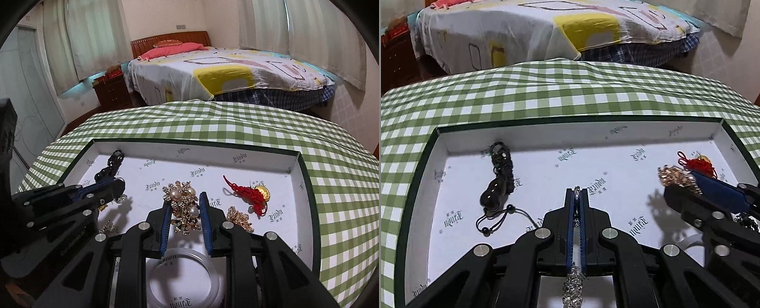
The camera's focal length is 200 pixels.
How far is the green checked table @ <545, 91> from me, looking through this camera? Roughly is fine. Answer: 24 cm
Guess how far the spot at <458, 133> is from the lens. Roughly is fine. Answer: 16 cm
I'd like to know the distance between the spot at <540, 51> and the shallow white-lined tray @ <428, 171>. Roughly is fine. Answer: 34 cm
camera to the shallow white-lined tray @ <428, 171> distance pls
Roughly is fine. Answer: 14 cm
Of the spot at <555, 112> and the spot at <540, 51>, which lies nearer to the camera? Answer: the spot at <555, 112>
